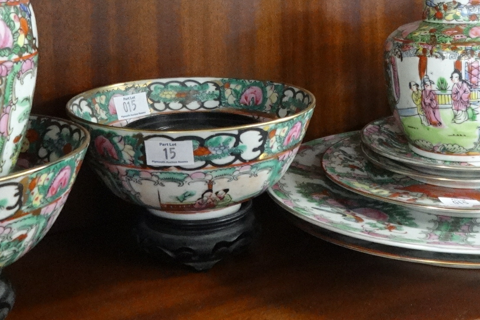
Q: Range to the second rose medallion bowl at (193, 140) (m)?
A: 0.589 meters.
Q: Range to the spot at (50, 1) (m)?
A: 0.700 meters.
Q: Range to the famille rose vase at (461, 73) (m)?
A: 0.680 meters.
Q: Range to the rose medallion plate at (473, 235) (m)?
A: 0.633 meters.
